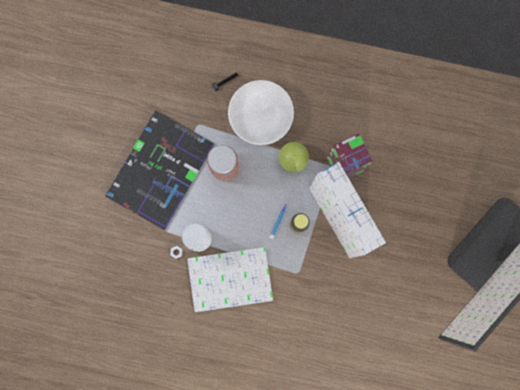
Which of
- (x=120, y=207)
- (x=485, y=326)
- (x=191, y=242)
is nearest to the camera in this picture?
(x=485, y=326)

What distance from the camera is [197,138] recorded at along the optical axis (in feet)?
7.085

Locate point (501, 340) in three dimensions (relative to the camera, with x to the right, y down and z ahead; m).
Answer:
(0.572, 0.345, 2.126)

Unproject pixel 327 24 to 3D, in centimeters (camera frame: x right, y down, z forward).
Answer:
(21.2, -53.7, 283.4)

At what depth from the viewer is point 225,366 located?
2122 millimetres

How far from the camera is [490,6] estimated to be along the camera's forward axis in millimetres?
2838

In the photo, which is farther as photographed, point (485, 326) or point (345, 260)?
point (345, 260)

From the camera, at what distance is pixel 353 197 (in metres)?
1.841

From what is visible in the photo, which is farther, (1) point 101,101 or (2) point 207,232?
(1) point 101,101

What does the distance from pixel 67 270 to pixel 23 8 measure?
0.653 metres

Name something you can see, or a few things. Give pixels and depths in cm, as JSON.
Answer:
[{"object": "bottle", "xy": [300, 223], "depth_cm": 201.3}, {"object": "book", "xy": [230, 279], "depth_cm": 212.6}]

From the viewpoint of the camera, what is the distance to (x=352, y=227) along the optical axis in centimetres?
183.5

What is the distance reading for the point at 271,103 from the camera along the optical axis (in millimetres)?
2174

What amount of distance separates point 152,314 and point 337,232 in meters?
0.481

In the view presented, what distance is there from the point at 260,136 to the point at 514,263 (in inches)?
26.14

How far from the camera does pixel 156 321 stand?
83.94 inches

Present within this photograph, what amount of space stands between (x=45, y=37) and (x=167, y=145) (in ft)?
1.331

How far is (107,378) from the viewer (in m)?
2.120
